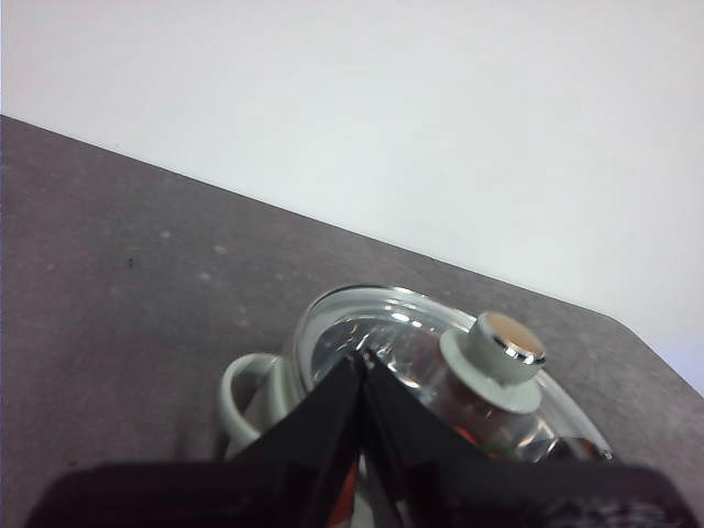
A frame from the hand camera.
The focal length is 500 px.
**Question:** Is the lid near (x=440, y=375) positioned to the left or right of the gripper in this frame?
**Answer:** right

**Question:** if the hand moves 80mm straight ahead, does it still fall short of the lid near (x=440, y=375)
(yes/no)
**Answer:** yes

